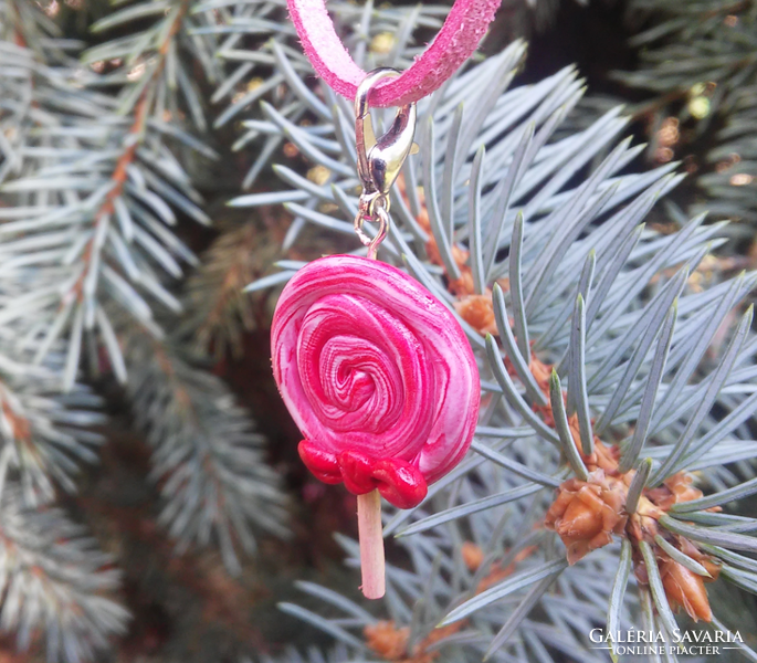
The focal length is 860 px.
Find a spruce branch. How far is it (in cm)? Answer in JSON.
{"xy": [202, 454], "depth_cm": 14.7}
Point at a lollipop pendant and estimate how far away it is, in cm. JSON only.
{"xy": [372, 357], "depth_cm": 7.5}
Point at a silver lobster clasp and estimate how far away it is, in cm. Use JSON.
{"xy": [381, 148], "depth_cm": 7.9}
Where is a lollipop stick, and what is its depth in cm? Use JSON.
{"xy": [370, 544], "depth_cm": 7.7}
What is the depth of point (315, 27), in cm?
8.2
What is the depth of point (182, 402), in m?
0.144
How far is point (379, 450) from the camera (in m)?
0.075
